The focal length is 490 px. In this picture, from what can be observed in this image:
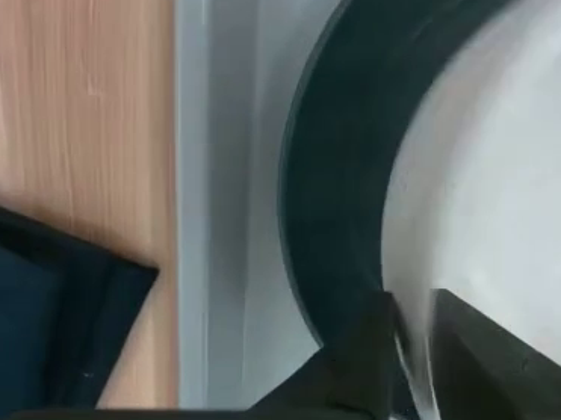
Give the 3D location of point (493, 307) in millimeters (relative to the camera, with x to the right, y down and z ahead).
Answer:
(69, 32, 149)

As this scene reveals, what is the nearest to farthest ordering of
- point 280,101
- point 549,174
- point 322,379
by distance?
point 322,379
point 549,174
point 280,101

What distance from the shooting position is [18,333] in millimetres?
169

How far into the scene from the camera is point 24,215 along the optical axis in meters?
0.176

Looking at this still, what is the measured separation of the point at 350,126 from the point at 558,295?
0.091 m

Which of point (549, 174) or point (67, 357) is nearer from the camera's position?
point (549, 174)

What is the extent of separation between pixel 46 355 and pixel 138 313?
30mm

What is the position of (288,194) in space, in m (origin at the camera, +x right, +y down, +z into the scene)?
(0.003, -0.005, 0.155)

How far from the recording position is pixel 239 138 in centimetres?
16.2

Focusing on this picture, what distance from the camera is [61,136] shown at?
0.170m

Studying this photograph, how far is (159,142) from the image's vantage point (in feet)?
0.562

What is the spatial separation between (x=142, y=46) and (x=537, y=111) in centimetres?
12.3

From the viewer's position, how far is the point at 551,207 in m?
0.149

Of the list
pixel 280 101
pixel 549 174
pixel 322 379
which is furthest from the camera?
pixel 280 101

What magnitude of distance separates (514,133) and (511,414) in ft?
0.341

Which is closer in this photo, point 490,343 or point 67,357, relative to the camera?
point 490,343

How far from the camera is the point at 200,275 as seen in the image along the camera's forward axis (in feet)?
0.529

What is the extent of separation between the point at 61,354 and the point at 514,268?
0.506 ft

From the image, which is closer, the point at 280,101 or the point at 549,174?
the point at 549,174

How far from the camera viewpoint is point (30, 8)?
160 mm

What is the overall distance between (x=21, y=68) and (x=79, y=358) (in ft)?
0.316

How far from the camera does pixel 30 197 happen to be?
0.175 m

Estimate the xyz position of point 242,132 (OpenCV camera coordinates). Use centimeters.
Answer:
(-1.1, -2.5, 16.3)
